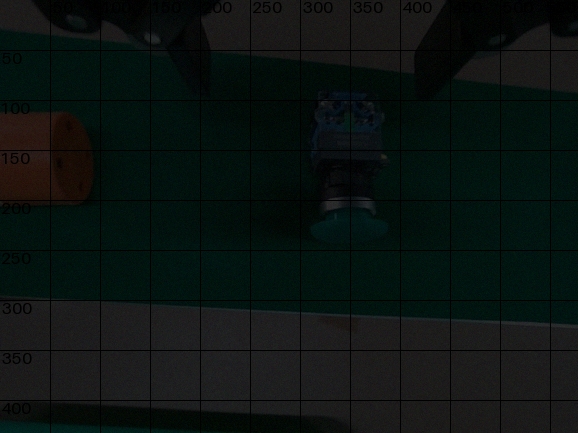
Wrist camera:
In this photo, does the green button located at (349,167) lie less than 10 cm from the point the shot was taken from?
No

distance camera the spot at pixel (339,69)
21.4 cm

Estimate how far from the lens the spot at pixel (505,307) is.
19.6 cm

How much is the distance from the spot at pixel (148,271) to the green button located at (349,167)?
11.6 cm

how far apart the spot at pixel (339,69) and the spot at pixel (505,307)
16.9 cm

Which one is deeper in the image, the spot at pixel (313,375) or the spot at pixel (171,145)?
The spot at pixel (313,375)

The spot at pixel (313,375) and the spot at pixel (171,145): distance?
18.0 cm

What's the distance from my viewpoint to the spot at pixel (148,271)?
18.1 cm

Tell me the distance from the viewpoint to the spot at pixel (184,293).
18.0 cm

